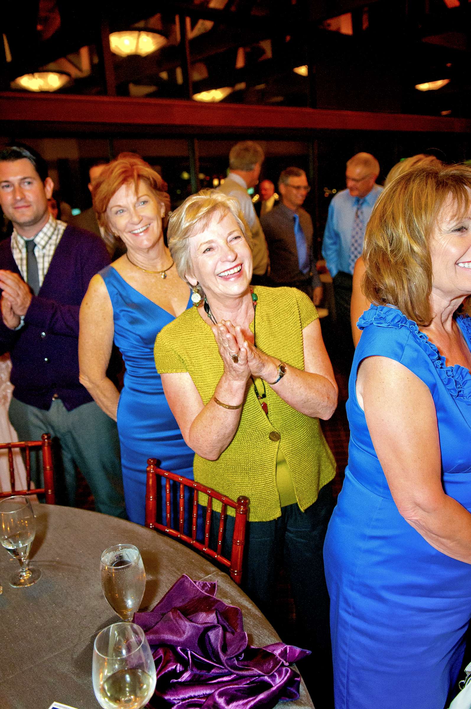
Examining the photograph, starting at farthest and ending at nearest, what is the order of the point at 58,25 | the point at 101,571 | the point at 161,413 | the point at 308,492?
the point at 58,25 → the point at 161,413 → the point at 308,492 → the point at 101,571

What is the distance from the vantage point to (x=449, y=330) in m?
1.51

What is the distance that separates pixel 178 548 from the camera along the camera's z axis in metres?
1.46

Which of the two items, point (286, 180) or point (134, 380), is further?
point (286, 180)

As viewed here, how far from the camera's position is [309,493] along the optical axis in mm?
1738

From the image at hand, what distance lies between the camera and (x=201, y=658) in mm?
1016

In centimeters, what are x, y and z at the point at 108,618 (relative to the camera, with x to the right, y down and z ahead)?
(-27, 56, 121)

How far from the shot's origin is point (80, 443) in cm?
262

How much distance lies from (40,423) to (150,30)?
4.63 m

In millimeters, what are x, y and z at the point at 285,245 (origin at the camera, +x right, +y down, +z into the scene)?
(497, -1085, 5598)

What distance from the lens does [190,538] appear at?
167 cm

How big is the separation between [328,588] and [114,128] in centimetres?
479

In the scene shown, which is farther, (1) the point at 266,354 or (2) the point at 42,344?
(2) the point at 42,344

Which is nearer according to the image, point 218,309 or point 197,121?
point 218,309

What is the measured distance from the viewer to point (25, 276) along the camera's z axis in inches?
105

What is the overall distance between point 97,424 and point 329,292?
460 centimetres

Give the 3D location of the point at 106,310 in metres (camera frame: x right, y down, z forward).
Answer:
(-0.52, -0.18, 2.28)

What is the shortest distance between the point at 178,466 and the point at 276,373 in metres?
0.86

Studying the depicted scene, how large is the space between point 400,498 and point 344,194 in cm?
438

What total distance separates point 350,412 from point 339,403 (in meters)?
3.85

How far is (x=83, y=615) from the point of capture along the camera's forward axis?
4.01ft

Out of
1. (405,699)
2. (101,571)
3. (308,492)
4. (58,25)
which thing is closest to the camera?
(101,571)

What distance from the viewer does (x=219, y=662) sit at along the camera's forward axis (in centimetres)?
102
